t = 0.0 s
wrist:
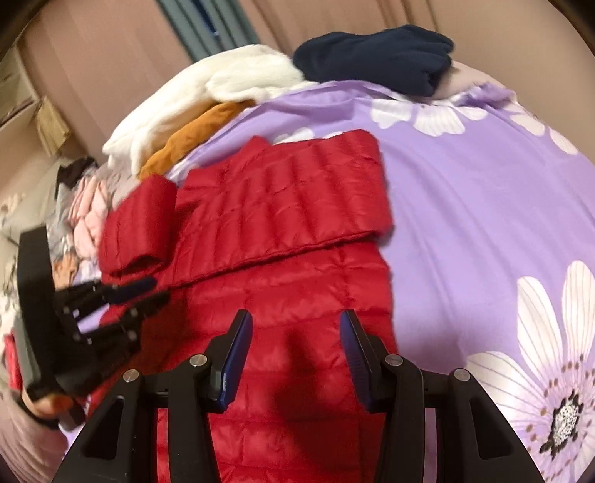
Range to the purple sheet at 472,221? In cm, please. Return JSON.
{"value_cm": 17.3}

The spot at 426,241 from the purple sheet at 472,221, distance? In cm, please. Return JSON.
{"value_cm": 5.3}

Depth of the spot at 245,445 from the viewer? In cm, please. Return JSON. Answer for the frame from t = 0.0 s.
{"value_cm": 10.8}

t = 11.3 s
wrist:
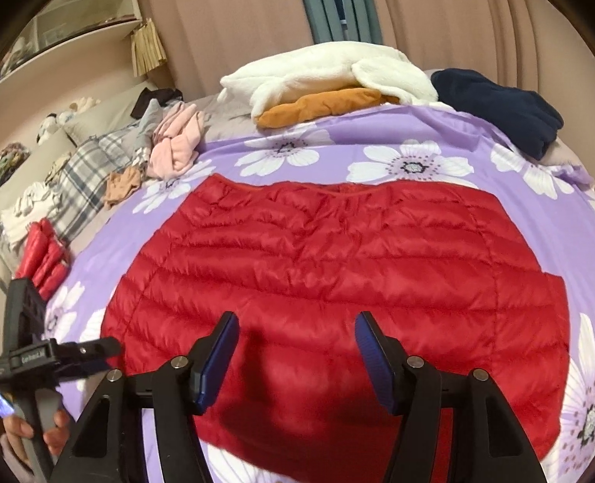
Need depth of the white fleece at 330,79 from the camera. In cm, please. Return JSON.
{"value_cm": 45.6}

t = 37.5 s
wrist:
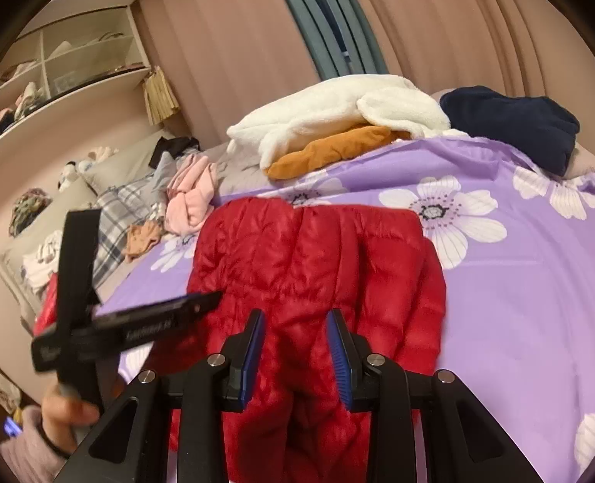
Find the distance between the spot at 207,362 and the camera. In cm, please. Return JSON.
{"value_cm": 6.9}

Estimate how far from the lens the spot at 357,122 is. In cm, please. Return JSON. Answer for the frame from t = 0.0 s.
{"value_cm": 38.2}

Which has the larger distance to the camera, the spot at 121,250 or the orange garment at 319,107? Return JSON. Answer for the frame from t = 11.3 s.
{"value": "orange garment at 319,107"}

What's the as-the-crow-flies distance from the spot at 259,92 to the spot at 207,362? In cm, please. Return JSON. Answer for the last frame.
{"value_cm": 143.7}

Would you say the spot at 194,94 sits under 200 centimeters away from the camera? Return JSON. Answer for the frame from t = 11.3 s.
{"value": true}

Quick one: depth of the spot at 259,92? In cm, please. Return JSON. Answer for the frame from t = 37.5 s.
{"value_cm": 116.9}

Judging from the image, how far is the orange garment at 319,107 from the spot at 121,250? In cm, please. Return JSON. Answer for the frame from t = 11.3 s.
{"value_cm": 52.5}

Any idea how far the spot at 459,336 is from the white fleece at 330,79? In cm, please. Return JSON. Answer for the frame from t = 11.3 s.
{"value_cm": 55.4}

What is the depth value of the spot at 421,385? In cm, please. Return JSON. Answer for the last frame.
{"value_cm": 6.1}

